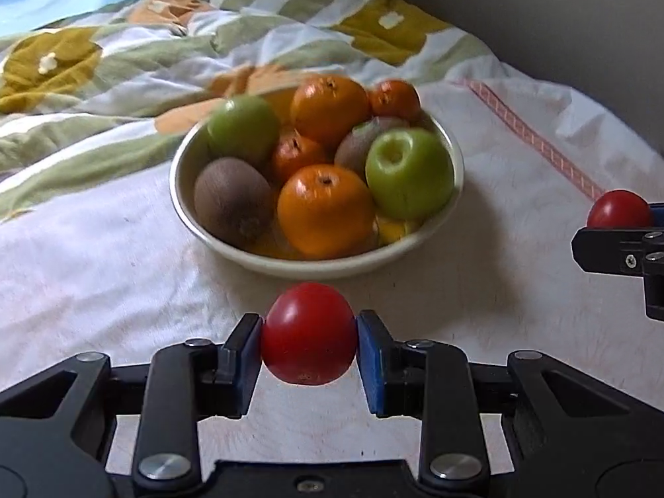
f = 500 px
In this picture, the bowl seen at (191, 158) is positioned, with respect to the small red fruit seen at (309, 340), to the left.
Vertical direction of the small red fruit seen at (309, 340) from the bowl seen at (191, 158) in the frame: down
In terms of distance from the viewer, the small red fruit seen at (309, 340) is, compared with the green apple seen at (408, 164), closer.
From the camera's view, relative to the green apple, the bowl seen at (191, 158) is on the left.
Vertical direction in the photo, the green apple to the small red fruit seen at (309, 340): down.
